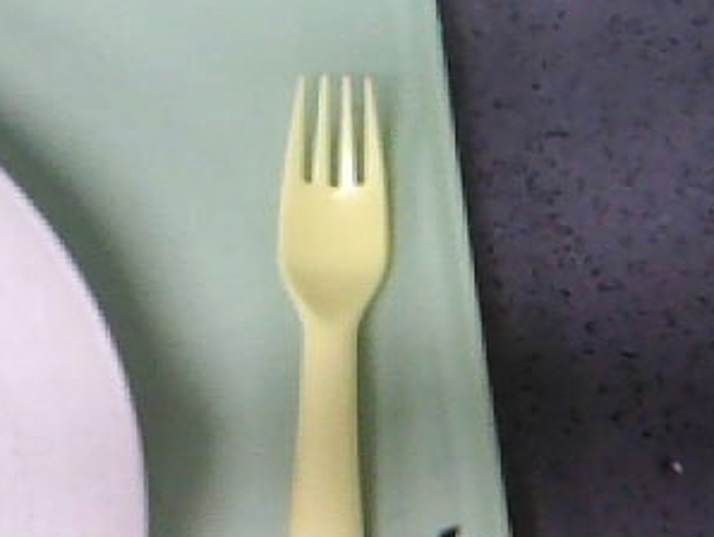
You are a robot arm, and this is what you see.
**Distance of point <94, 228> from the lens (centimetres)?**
27.7 centimetres

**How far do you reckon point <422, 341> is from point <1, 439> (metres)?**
0.097 metres

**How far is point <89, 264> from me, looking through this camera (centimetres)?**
27.5 centimetres

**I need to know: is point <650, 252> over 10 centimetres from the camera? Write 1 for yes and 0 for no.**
1

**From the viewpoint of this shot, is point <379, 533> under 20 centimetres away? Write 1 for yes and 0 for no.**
0

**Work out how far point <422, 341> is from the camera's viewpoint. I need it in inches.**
10.8 inches

